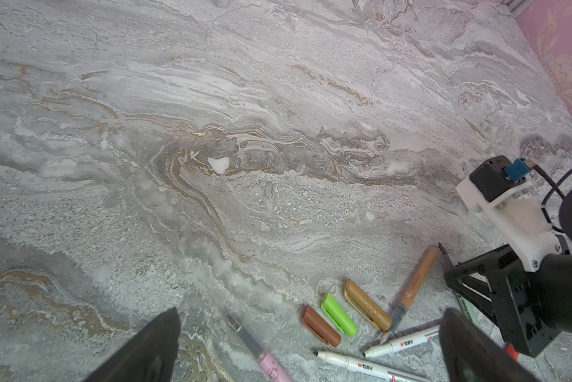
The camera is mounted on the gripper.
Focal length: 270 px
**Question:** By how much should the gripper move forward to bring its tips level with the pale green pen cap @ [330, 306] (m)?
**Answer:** 0.114

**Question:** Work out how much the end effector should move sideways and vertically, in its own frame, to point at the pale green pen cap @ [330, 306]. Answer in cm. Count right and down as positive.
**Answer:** (+2.0, +13.9)

